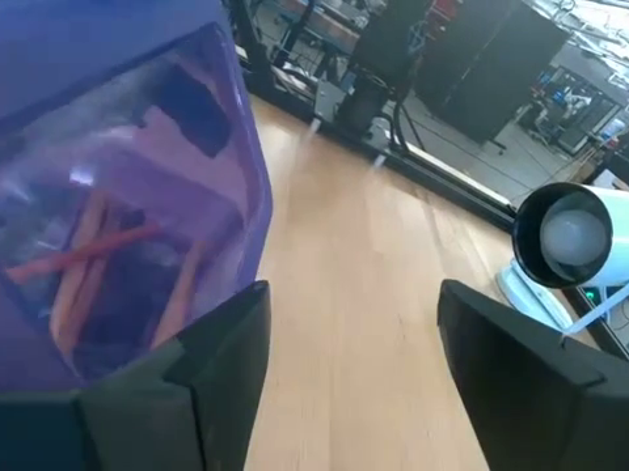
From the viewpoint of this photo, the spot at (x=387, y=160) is 0.65 m away.
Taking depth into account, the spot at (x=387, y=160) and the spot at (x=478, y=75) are 3.53 m apart.
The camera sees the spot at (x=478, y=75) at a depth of 3.66 m.
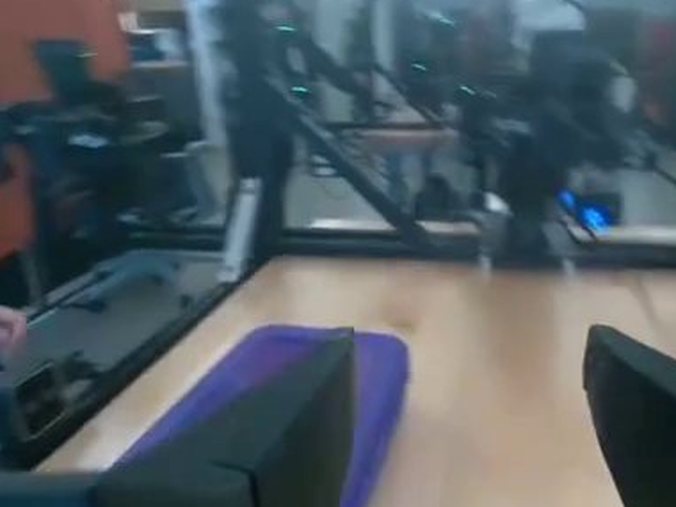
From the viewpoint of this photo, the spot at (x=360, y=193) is 0.82 m away.
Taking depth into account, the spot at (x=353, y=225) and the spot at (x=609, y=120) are 0.42 m apart.
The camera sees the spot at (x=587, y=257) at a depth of 0.73 m.
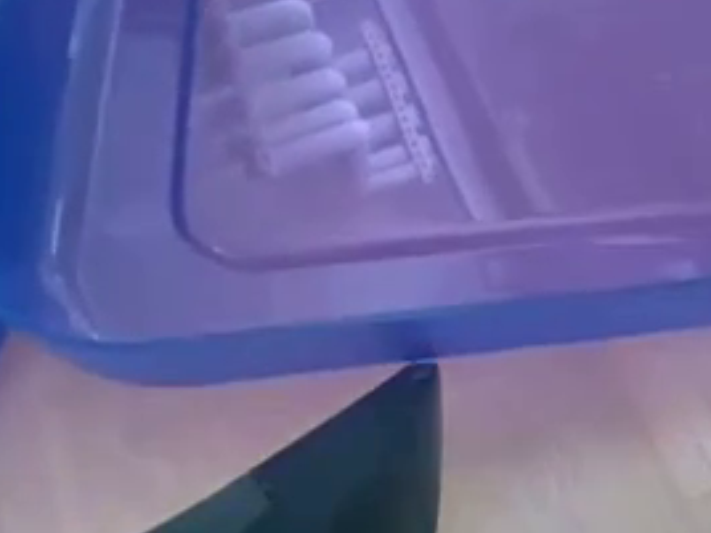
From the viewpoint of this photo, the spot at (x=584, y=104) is 0.13 m away.
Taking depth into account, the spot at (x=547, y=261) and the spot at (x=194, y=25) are 0.07 m apart.
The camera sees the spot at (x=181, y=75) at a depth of 0.15 m.
